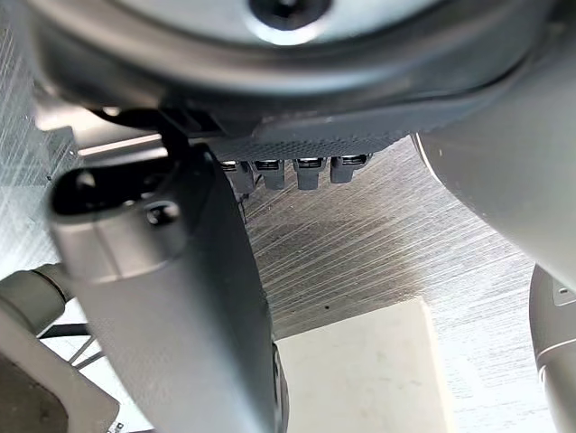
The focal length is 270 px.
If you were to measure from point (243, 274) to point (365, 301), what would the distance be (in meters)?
0.896

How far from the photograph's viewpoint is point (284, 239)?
0.868 m

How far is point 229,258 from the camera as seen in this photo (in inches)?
2.54

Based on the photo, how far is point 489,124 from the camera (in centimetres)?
6.7

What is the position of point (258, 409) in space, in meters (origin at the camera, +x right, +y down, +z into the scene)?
(-0.008, 0.053, 0.074)

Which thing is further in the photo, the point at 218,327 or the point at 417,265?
the point at 417,265

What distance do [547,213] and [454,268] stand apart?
83.1cm

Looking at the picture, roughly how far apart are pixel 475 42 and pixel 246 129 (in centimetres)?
4.4

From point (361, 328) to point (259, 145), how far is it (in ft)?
2.699

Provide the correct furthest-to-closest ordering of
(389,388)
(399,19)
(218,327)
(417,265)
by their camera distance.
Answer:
(417,265), (389,388), (218,327), (399,19)

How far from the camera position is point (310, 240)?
849 mm

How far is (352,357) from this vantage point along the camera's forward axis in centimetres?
72.8

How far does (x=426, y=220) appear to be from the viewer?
72.4 cm

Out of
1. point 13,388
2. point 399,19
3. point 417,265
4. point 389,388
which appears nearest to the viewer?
point 399,19

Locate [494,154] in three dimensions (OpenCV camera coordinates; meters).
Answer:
(0.054, -0.016, 0.071)

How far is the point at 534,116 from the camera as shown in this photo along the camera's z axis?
6.0cm

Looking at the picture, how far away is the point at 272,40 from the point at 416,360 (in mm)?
750

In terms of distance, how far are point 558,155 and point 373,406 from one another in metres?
0.704

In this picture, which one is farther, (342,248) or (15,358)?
(342,248)

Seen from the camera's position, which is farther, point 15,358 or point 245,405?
point 15,358

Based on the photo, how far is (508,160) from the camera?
7.0cm

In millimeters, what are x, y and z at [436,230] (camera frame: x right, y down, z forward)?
(401, 38, 730)

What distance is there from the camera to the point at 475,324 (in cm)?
84.8
